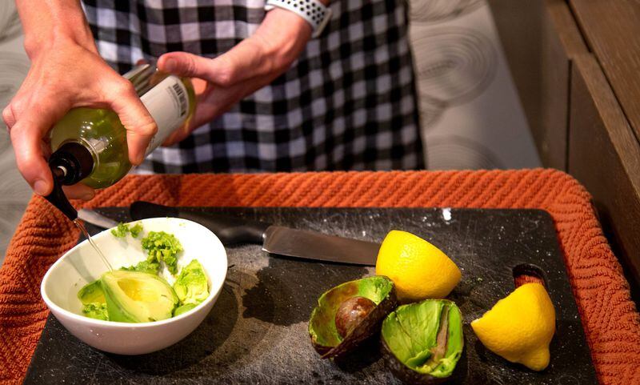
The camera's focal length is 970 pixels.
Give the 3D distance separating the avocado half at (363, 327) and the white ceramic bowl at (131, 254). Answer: Approx. 25.4 cm.
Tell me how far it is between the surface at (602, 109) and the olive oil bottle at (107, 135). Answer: Approx. 49.2 cm.
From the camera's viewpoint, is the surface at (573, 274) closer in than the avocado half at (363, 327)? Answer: No.
